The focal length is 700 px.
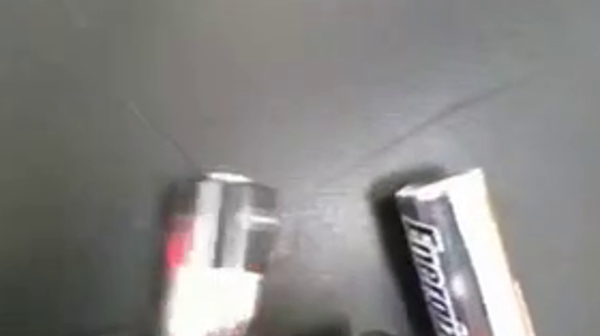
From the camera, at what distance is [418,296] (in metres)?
0.133

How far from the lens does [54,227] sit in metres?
0.114

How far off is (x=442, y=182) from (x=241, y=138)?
0.035 m

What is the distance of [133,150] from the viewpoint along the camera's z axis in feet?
0.393

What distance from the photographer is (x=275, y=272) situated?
12.5 centimetres

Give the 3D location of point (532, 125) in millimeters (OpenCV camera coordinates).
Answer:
(43, -8, 144)

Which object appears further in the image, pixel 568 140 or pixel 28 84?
pixel 568 140

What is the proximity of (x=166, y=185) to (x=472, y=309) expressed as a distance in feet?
0.185

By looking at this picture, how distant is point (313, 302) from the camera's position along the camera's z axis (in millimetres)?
127

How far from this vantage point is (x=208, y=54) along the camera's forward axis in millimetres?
126

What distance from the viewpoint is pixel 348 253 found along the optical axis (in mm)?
130

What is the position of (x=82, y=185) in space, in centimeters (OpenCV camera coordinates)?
(-3.8, 0.3, 11.6)

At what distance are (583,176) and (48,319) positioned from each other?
10.5 cm

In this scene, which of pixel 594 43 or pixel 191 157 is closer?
pixel 191 157

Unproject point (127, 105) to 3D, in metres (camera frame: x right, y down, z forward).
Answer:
(-0.030, -0.011, 0.120)

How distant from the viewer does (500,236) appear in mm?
139

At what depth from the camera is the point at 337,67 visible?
0.436ft

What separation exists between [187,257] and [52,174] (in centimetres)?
2.8

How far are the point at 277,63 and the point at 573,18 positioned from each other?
60mm
